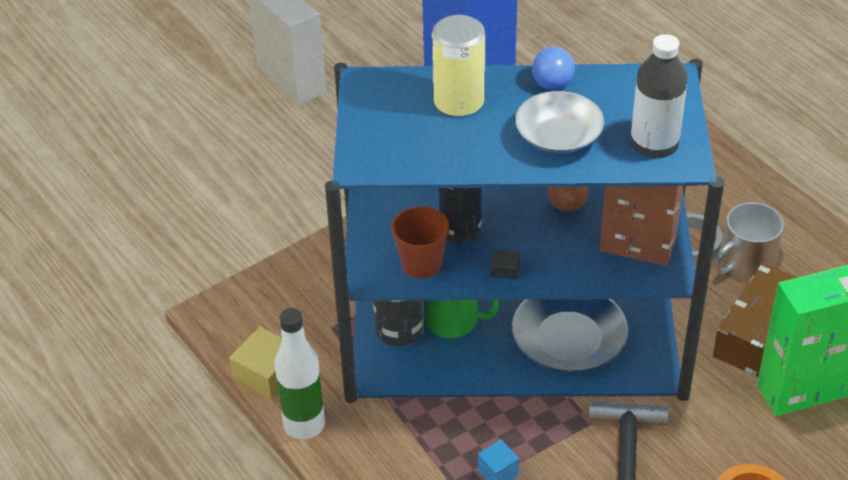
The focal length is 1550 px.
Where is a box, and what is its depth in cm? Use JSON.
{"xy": [257, 362], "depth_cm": 225.3}
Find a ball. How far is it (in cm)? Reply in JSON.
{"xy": [553, 68], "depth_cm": 203.2}
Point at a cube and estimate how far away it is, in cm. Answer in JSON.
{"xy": [498, 462], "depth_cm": 212.5}
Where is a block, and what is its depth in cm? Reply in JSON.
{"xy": [505, 264], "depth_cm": 211.1}
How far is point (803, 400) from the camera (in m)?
2.215
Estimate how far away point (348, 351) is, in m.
2.173
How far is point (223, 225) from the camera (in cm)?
385.5
